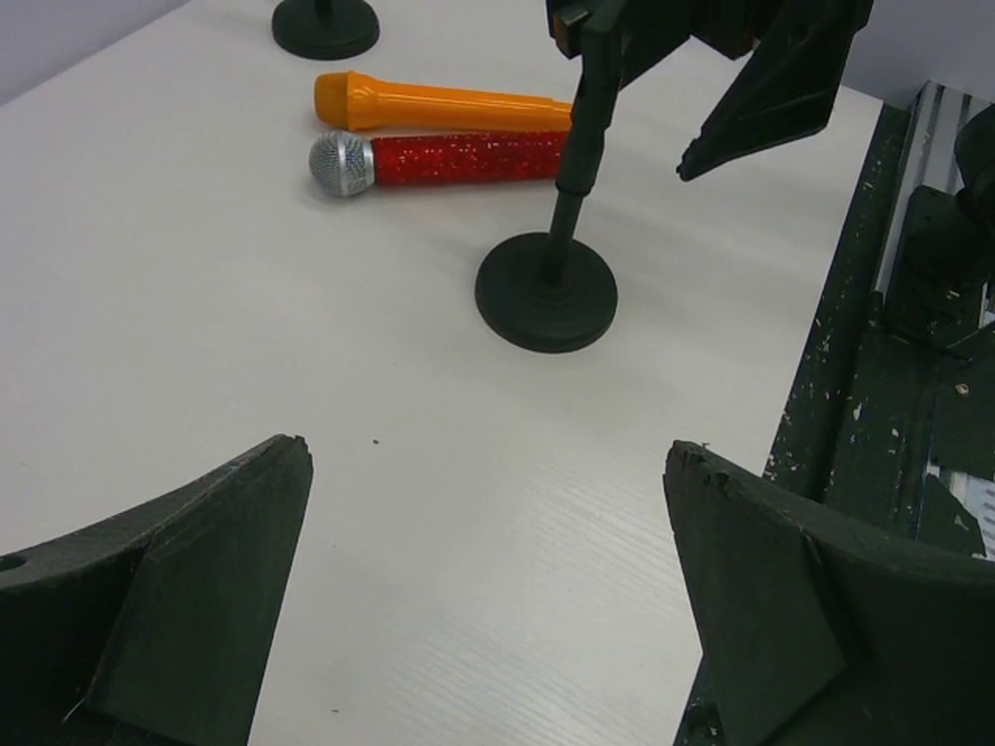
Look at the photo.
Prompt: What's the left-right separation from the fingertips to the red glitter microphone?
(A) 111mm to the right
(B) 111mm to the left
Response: (B) 111mm to the left

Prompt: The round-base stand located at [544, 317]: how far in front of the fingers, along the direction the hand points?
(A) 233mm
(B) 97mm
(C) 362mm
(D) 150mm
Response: (A) 233mm

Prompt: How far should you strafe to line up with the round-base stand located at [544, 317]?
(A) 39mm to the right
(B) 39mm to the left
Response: (A) 39mm to the right

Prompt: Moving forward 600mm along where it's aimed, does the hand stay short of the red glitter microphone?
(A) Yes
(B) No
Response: (B) No

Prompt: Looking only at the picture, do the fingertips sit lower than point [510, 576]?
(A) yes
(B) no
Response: (B) no

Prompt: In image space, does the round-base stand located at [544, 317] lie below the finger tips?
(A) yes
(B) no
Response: (B) no

